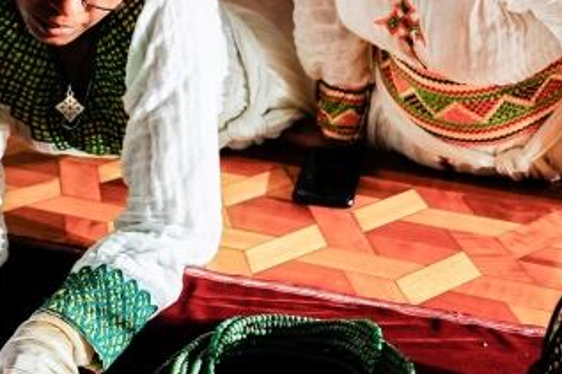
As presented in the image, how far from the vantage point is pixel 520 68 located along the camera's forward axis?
1.29 metres

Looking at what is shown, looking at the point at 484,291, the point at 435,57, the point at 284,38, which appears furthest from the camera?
the point at 284,38

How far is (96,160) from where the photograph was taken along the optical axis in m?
1.40

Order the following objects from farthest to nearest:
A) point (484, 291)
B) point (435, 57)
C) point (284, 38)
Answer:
point (284, 38) > point (435, 57) > point (484, 291)

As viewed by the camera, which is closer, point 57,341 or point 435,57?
point 57,341

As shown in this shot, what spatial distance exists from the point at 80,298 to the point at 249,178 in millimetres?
493

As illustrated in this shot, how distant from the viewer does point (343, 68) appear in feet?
4.65

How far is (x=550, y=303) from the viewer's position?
107cm

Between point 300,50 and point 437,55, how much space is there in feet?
0.72

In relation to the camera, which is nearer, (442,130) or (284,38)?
(442,130)

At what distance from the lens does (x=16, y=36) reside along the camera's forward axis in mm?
988

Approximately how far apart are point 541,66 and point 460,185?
18cm

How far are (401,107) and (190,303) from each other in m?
0.53

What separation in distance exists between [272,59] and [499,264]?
570 millimetres

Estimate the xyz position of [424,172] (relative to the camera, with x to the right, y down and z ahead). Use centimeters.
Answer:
(19, -2, 139)

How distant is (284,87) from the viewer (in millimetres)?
1530

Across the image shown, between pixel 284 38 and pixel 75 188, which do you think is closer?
pixel 75 188

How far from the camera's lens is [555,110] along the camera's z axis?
1.35m

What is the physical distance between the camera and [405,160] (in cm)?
143

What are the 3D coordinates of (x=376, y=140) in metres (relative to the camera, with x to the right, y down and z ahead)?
(0.13, -0.07, 1.49)

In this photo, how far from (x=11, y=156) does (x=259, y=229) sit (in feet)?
1.31

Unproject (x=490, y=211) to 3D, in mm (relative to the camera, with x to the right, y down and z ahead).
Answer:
(251, 30, 1275)

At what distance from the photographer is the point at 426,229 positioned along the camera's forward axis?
1.23m
